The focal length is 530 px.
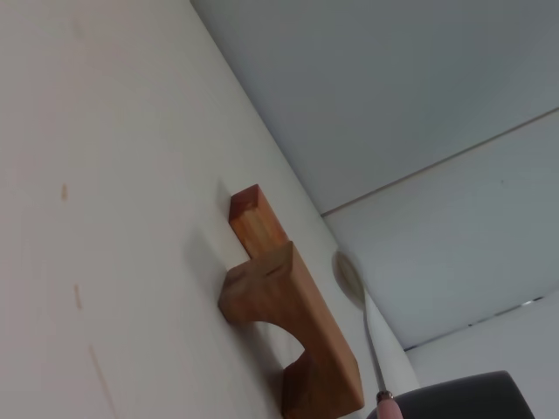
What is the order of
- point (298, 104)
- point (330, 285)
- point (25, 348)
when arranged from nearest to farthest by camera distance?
point (25, 348), point (330, 285), point (298, 104)

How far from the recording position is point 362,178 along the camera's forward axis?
60.0cm

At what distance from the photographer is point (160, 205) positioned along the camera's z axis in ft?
0.591

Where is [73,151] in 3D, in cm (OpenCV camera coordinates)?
(-5.3, -1.6, 14.1)

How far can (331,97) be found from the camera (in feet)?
1.702

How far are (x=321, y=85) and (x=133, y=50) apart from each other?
0.302 m

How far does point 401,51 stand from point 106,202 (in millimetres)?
415

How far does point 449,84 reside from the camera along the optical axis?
20.93 inches

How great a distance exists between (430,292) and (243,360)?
659 mm

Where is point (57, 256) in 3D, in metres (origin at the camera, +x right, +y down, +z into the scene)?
(-0.046, 0.009, 0.114)

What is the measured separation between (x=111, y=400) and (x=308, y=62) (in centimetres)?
42.3

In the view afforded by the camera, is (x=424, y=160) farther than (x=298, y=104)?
Yes

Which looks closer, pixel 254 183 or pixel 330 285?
pixel 254 183

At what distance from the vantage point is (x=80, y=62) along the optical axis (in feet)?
0.564

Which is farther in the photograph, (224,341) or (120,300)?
(224,341)

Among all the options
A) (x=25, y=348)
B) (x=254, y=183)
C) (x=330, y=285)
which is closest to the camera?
(x=25, y=348)

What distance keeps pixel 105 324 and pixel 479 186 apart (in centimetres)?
60.1

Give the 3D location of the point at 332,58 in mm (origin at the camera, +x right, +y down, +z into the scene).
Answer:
(54, -141, 491)

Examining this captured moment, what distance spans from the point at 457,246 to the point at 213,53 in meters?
0.456

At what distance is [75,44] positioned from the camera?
0.572 ft

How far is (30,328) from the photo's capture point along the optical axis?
97 millimetres

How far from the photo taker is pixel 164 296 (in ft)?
0.499

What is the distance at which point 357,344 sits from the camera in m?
0.458
